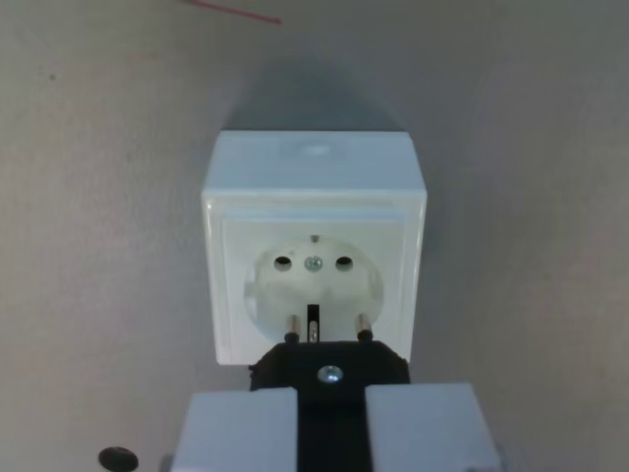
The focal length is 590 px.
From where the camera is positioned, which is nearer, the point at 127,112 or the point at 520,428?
the point at 127,112

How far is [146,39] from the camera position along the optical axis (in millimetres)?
183

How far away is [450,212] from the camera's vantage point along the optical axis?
0.209 m

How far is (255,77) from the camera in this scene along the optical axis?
188 mm

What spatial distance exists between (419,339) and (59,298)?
14.0 cm

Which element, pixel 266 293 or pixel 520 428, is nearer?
pixel 266 293

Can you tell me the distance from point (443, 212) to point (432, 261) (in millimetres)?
20

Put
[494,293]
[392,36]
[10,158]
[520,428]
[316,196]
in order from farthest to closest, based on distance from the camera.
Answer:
[520,428]
[494,293]
[10,158]
[392,36]
[316,196]

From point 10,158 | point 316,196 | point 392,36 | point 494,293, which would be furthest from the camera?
point 494,293

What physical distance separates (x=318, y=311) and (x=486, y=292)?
0.073m

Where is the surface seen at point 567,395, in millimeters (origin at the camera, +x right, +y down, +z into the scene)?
(105, 60, 250)

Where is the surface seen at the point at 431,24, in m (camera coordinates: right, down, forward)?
(0.035, -0.067, 0.179)

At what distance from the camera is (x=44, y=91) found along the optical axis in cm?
19.2

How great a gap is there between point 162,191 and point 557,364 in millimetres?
168

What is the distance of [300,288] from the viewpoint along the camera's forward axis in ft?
0.616

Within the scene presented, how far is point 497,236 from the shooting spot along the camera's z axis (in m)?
0.214

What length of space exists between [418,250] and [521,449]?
14.9 centimetres

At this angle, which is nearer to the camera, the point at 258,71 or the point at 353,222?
the point at 353,222

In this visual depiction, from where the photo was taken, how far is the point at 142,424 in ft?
0.859

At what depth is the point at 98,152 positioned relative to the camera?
0.201 meters

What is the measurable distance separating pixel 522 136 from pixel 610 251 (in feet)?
0.191

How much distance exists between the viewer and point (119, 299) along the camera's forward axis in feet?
0.755

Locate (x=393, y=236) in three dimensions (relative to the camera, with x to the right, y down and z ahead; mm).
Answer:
(21, -4, 162)
